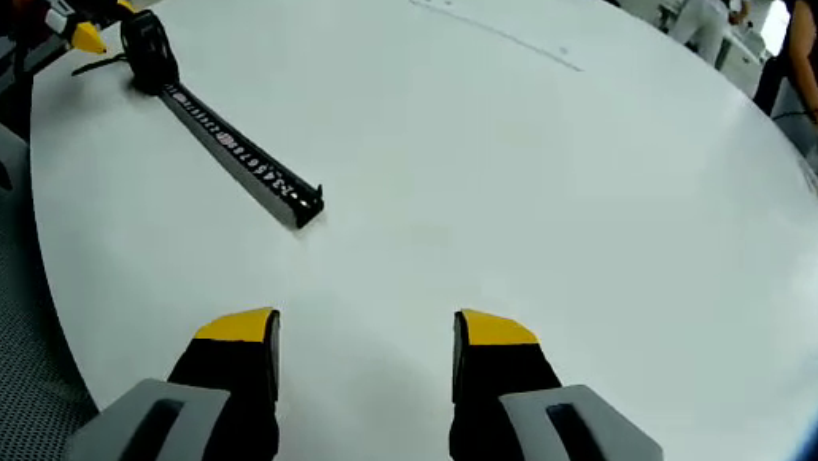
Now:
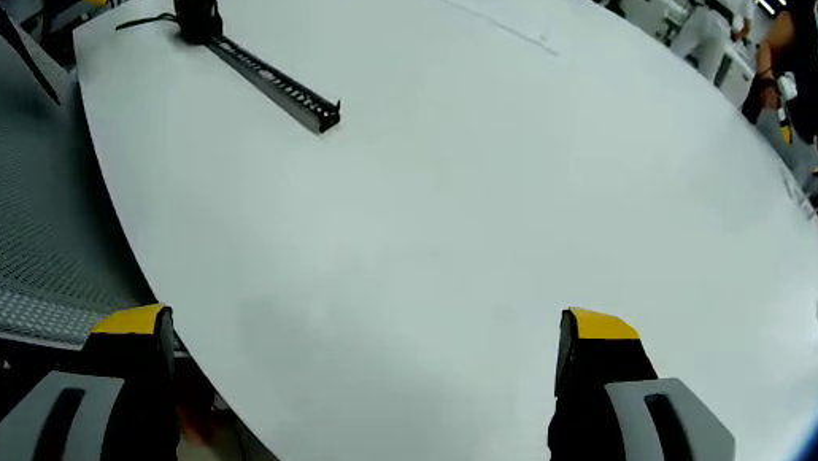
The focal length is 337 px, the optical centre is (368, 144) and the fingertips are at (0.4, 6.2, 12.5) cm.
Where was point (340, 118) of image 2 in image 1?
[322, 206]
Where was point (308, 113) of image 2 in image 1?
[281, 202]
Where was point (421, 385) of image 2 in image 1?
out of view
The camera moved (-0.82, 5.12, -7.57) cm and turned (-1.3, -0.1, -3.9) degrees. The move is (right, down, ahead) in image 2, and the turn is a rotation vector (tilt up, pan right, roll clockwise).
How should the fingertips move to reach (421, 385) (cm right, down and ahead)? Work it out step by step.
Match in image 1: out of view, so can't triangulate
Depth ≈ 16.0 cm
Right of the camera ≈ 3.1 cm
Down from the camera ≈ 14.2 cm
From the fingertips = (right, down, depth) − fingertips = (3.1, 14.2, 16.0) − (0.4, 6.2, 12.5) = (2.7, 8.0, 3.5) cm
Between the fingers? no
